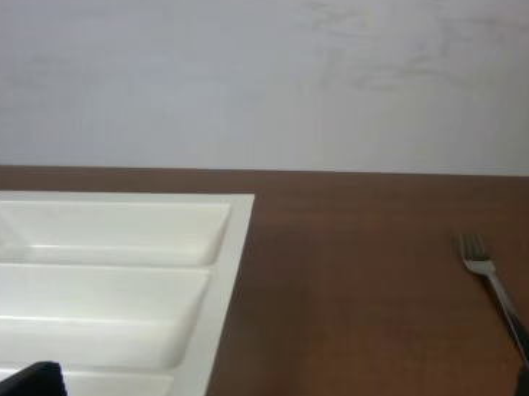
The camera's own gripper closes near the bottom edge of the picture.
* **the silver utensil located at (476, 257) distance (gripper tips) (m):** 0.39
